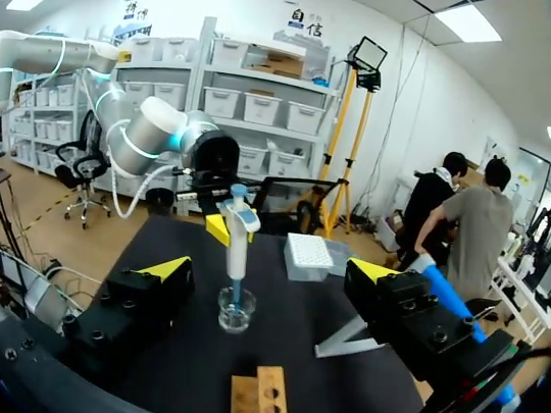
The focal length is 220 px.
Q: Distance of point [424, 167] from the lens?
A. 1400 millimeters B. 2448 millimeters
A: B
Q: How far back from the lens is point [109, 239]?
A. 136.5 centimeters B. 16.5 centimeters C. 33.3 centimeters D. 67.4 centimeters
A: A
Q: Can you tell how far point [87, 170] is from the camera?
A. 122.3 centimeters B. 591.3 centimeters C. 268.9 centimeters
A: A
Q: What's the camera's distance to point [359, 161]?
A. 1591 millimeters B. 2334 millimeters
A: B
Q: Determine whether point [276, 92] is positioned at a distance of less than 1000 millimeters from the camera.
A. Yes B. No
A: B
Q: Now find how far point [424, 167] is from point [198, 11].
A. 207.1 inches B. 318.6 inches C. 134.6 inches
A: C
